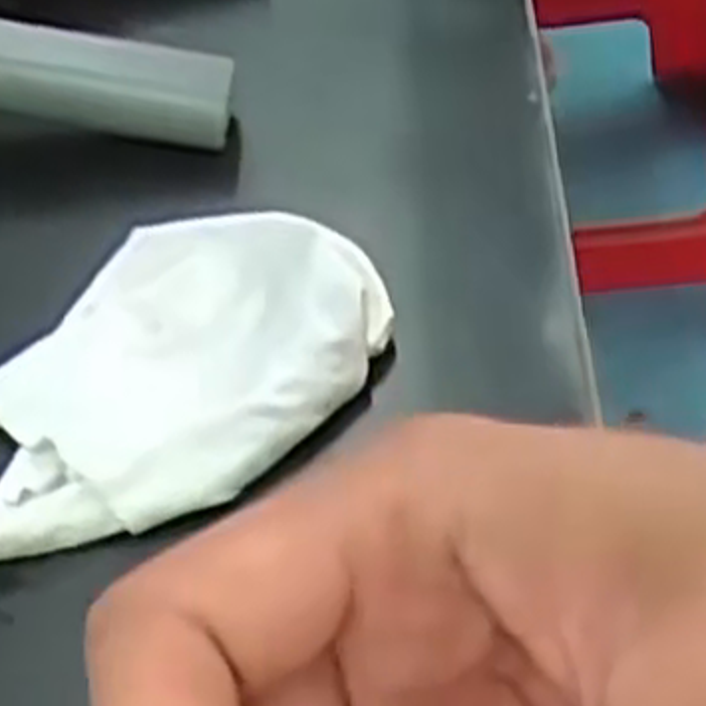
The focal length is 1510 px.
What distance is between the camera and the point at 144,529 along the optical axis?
39.6 centimetres

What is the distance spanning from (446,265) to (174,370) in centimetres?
9.9

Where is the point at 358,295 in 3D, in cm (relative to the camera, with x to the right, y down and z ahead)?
(0.2, -1.6, 42.6)

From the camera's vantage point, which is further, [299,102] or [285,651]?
[299,102]

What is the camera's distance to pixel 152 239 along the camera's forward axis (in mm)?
464

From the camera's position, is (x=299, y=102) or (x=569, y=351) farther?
(x=299, y=102)

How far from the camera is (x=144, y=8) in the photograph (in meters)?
0.607

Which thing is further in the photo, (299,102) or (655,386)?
(655,386)

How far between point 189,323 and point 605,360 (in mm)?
993

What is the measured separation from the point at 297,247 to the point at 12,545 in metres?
0.122

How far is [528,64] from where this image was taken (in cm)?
53.4

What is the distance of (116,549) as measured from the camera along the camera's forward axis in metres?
0.394

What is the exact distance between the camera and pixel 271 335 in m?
0.424

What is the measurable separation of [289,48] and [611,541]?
0.452 meters

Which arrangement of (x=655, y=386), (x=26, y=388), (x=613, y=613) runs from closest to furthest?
(x=613, y=613), (x=26, y=388), (x=655, y=386)

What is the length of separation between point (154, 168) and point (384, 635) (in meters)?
0.359

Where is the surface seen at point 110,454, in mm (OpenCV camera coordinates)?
(-64, 27, 402)

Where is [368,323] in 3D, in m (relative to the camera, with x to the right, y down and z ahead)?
(0.005, -0.008, 0.430)

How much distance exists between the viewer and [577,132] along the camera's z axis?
172.4 cm

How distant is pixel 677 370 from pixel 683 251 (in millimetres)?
116

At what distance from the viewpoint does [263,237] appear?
0.456m

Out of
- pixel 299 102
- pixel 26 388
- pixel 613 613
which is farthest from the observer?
pixel 299 102

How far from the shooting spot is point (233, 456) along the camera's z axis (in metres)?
0.402
